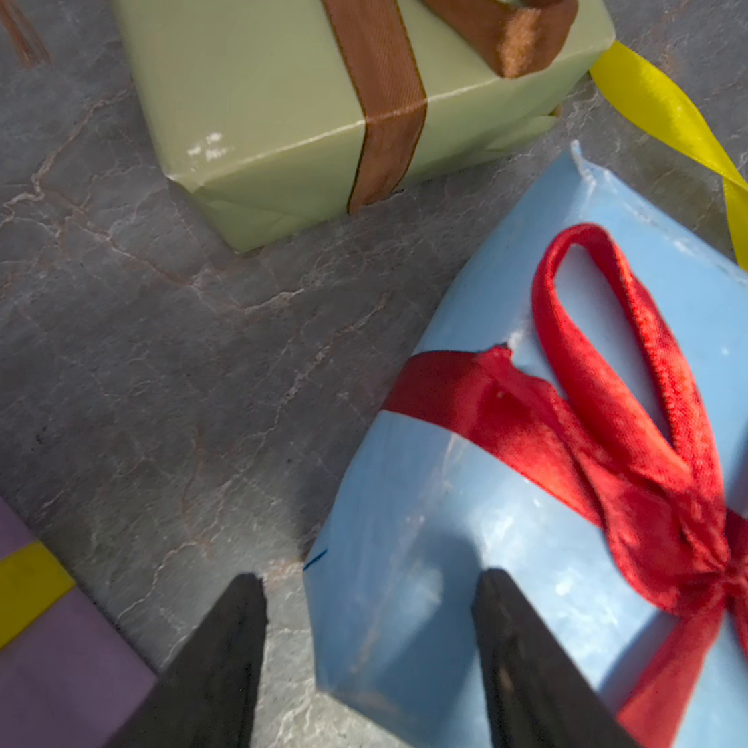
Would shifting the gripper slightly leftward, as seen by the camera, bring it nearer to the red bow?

no

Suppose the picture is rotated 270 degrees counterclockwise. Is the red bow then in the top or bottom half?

bottom

